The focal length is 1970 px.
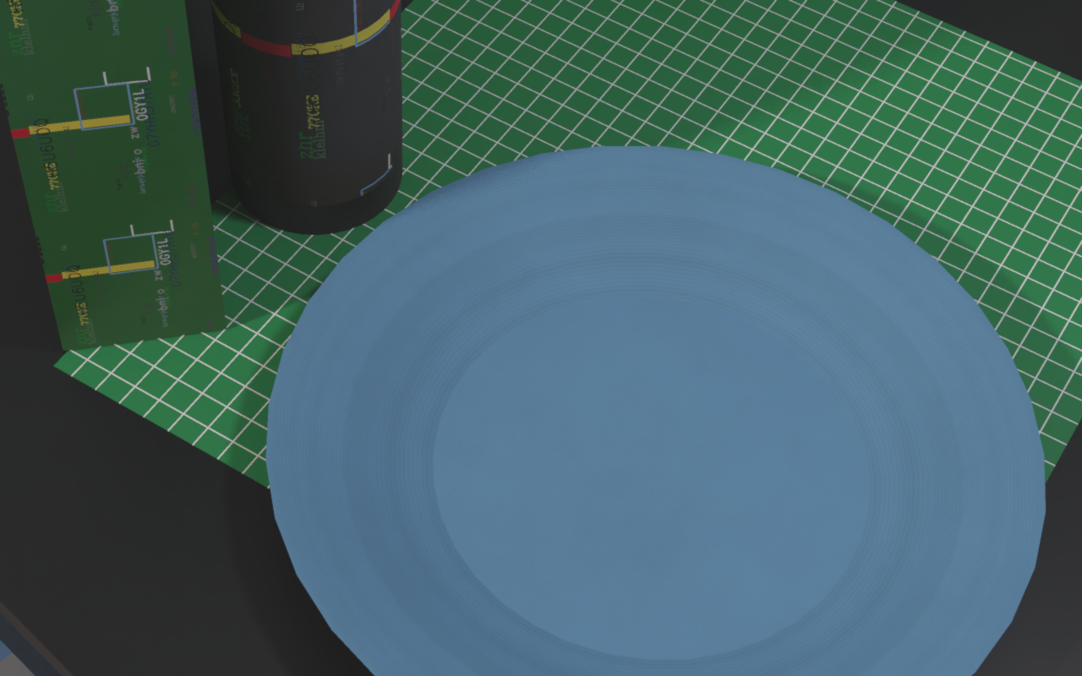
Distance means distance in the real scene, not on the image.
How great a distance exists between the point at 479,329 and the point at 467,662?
0.129m

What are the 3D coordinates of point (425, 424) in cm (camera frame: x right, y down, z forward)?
(-3.7, 2.8, 62.9)

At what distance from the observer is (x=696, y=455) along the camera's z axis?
24.72 inches

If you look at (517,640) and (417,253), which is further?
(417,253)

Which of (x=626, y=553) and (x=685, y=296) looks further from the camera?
(x=685, y=296)

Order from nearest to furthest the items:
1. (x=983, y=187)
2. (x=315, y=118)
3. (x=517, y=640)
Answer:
(x=517, y=640)
(x=315, y=118)
(x=983, y=187)

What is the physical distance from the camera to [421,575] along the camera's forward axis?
590 mm

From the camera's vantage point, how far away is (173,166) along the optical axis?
0.588 metres

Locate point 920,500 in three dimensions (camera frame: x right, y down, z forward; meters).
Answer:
(0.119, 0.051, 0.615)

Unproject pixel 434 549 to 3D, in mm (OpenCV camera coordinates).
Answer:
(-32, 64, 599)

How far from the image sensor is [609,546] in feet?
1.987

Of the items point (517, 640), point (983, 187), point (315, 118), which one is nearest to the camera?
point (517, 640)

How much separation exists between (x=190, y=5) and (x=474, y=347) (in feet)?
0.651

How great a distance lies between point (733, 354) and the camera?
654 mm

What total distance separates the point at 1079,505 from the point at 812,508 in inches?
3.43

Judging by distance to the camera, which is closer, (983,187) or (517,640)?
(517,640)

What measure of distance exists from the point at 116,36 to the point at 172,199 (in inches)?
2.74

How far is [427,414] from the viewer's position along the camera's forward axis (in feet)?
2.070

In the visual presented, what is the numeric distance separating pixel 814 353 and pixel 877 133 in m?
0.112

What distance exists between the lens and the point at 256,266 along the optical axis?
67.2cm

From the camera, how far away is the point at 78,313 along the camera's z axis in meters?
0.632

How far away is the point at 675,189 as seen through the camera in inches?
26.68

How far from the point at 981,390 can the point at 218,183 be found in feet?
0.893
